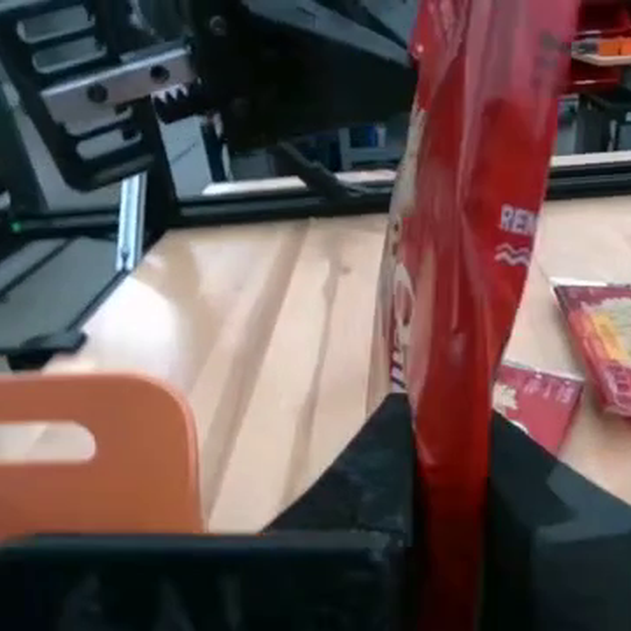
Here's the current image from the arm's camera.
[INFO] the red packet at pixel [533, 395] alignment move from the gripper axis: right 9.4 centimetres / down 11.1 centimetres
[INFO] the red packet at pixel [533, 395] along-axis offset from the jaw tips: 21.5 centimetres
